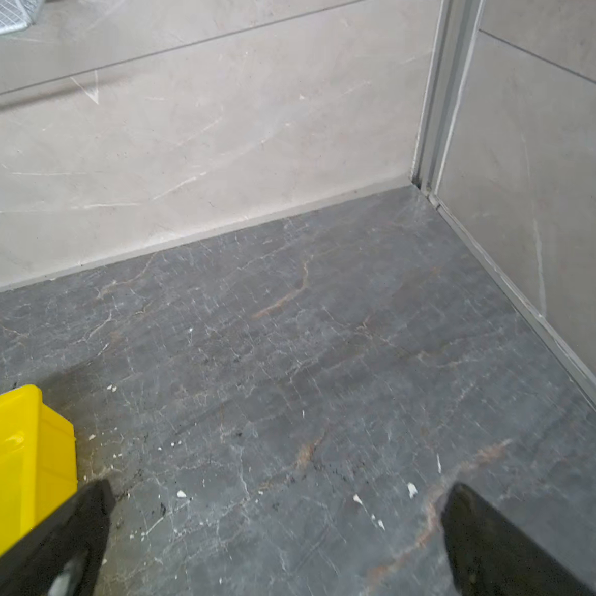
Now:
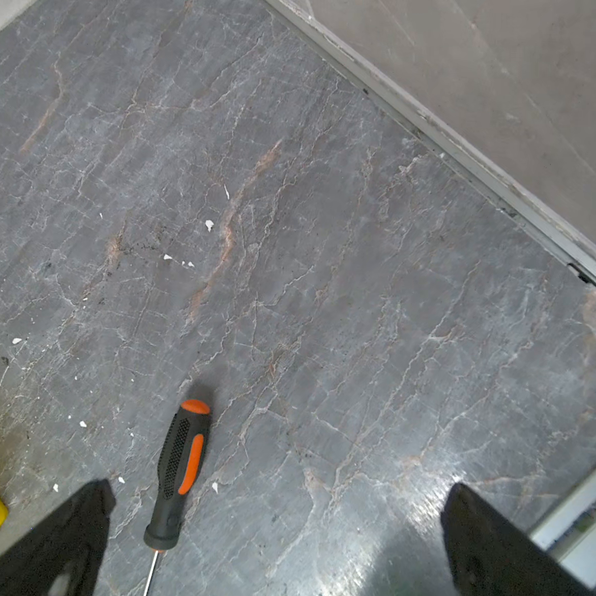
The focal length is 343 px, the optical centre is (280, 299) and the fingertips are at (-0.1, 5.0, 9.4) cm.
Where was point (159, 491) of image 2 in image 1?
out of view
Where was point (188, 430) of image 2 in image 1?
out of view
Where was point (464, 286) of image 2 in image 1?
out of view
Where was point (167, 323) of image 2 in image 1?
[337, 581]
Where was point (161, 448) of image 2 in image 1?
out of view
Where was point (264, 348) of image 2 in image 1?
out of view
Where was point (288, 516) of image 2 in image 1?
out of view
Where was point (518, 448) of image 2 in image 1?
out of view
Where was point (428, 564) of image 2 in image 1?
out of view
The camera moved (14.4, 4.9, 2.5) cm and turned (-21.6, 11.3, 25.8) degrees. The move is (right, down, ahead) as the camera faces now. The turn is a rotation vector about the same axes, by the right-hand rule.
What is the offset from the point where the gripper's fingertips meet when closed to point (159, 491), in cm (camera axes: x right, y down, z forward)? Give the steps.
Same point in image 1: out of view, so can't triangulate
Estimated depth ≈ 24.5 cm
Right of the camera ≈ -8.6 cm
Down from the camera ≈ 12.8 cm
From the fingertips = (right, down, depth) - fingertips = (-8.6, 12.8, 24.5) - (-0.1, 5.0, 9.4) = (-8.5, 7.8, 15.1) cm
Would the fingertips close on that exact spot? no
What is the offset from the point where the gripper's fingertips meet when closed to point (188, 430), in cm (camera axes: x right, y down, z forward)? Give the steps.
Same point in image 1: out of view, so can't triangulate
Estimated depth ≈ 24.6 cm
Right of the camera ≈ -6.6 cm
Down from the camera ≈ 8.8 cm
From the fingertips = (right, down, depth) - fingertips = (-6.6, 8.8, 24.6) - (-0.1, 5.0, 9.4) = (-6.5, 3.8, 15.2) cm
Would the fingertips close on that exact spot? no
